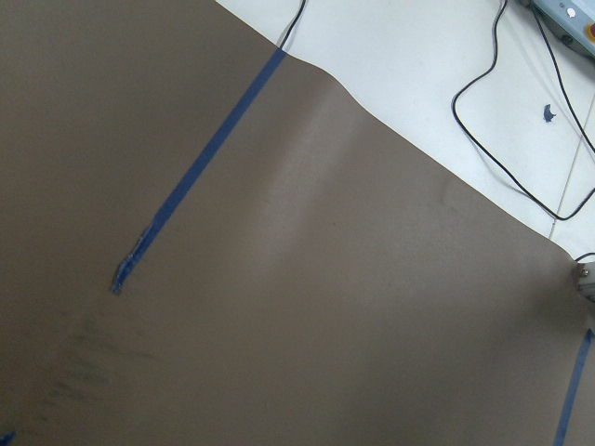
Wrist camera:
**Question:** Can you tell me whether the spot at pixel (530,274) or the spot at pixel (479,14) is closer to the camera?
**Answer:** spot at pixel (530,274)

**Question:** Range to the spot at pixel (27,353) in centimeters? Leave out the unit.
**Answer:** 28.6

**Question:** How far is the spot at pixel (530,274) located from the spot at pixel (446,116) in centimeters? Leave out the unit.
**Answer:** 25.1

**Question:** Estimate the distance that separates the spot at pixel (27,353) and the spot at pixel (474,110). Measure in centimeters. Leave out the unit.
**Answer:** 58.0

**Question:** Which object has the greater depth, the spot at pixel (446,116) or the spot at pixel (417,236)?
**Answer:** spot at pixel (446,116)

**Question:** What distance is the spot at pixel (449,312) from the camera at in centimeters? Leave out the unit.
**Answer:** 38.7

